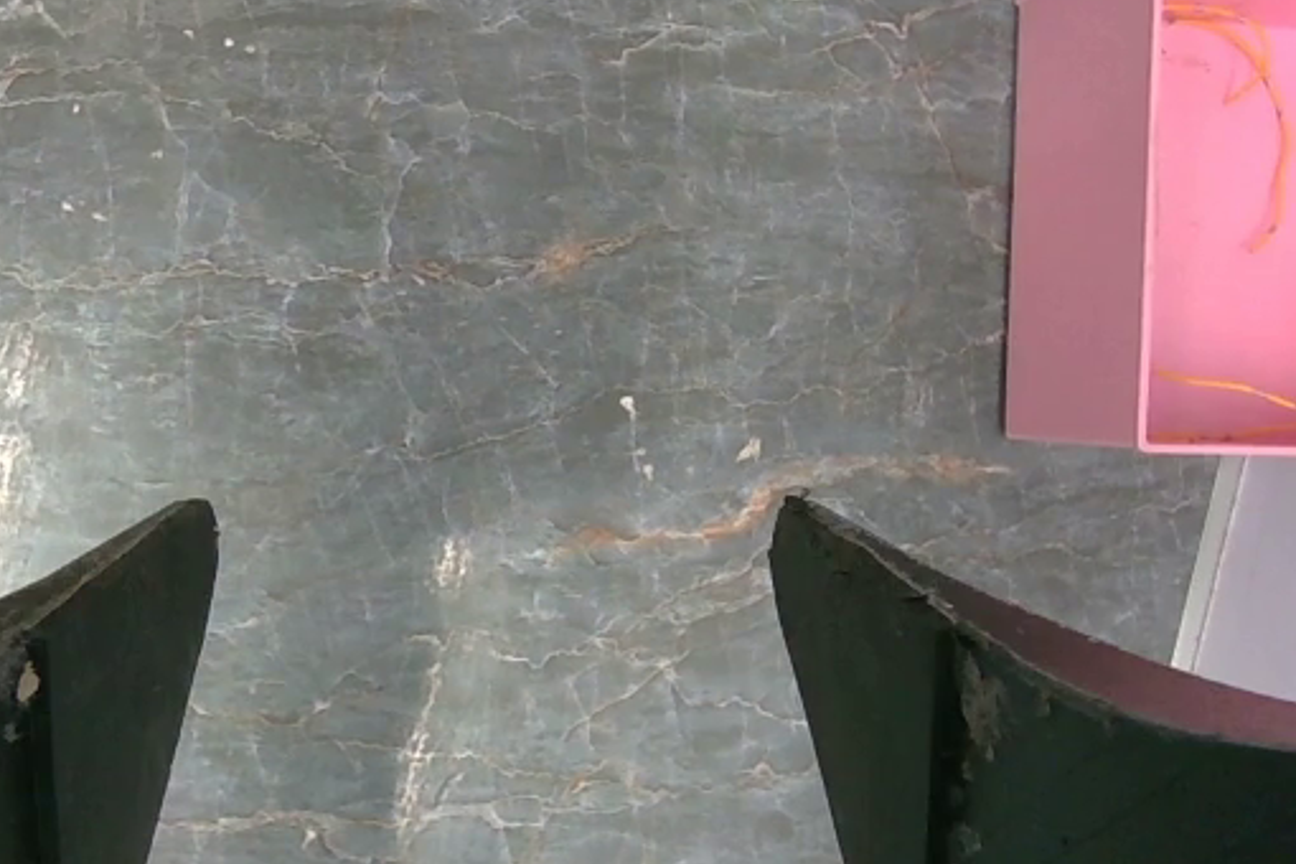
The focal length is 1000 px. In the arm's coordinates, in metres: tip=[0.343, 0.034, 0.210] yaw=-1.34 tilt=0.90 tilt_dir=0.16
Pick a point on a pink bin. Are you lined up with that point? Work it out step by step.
Pink bin: pixel (1228, 293)
Going straight down, the gripper lands at: (436, 471)
Offset right in the image ≈ 0.301 m
Offset up in the image ≈ 0.064 m
Image right, in the arm's axes = (cos(yaw), sin(yaw)) = (cos(-1.34), sin(-1.34)) = (0.229, -0.973)
Image up, in the arm's axes = (-sin(yaw), cos(yaw)) = (0.973, 0.229)
Move = offset right * image right + offset up * image up = 0.301 * (0.229, -0.973) + 0.064 * (0.973, 0.229) = (0.131, -0.278) m
Goal = tip + move = (0.343, 0.034) + (0.131, -0.278) = (0.474, -0.244) m
Distance to move = sqrt(0.131^2 + (-0.278)^2) = 0.307 m
Lined up (within 0.02 m)? 0.307 >= 0.02, so no
